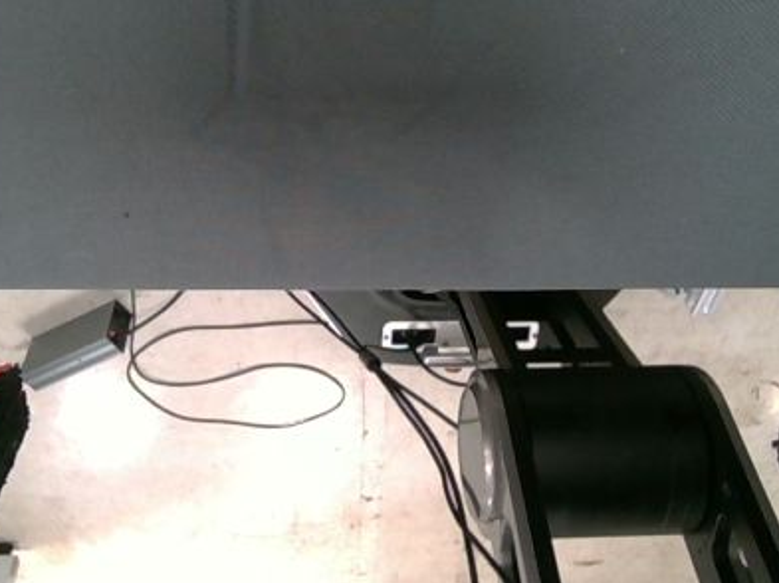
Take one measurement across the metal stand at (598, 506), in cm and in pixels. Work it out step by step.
Real size ≈ 18.2 cm
Edges: (487, 536), (752, 466)
Apparent size = √((752 - 487)² + (536 - 466)²) = 274 px
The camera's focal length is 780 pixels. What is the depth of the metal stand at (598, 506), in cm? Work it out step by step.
Distance = focal length · real size / apparent size = 780 · 18.2 / 274 = 51.8 cm
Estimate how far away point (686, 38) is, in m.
0.199
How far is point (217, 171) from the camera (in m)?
0.218
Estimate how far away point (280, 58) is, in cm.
19.8
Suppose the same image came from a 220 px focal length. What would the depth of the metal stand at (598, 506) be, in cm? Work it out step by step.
Distance = focal length · real size / apparent size = 220 · 18.2 / 274 = 14.6 cm
